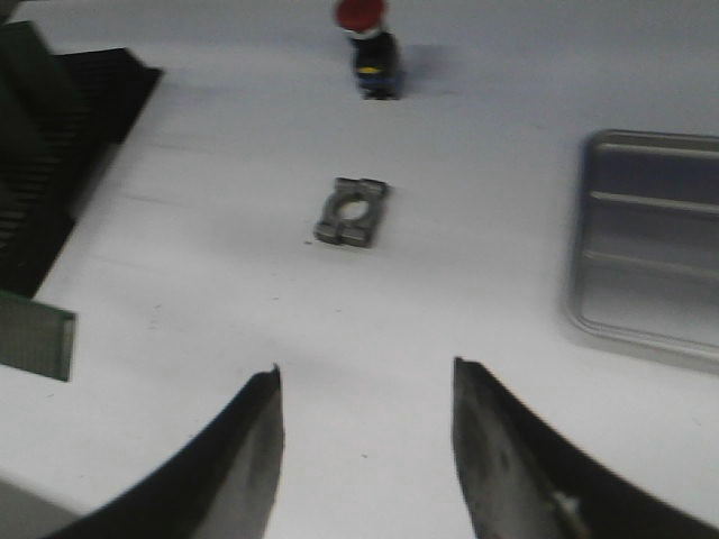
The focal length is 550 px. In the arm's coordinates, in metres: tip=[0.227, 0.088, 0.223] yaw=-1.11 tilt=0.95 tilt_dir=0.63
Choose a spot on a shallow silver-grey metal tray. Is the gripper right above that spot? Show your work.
Shallow silver-grey metal tray: pixel (645, 270)
Going straight down, the gripper lands at: (469, 529)
Error right in the image ≈ 0.122 m
Error up in the image ≈ 0.135 m
Image right, in the arm's axes = (cos(yaw), sin(yaw)) = (cos(-1.11), sin(-1.11)) = (0.445, -0.896)
Image up, in the arm's axes = (-sin(yaw), cos(yaw)) = (0.896, 0.445)
Move = error right × image right + error up × image up = 0.122 × (0.445, -0.896) + 0.135 × (0.896, 0.445) = (0.175, -0.049) m
Target = tip + move = (0.227, 0.088) + (0.175, -0.049) = (0.402, 0.039) m
Length of the move = √(0.175² + (-0.049)²) = 0.182 m
Lined up (within 0.02 m)? 0.182 ≥ 0.02, so no
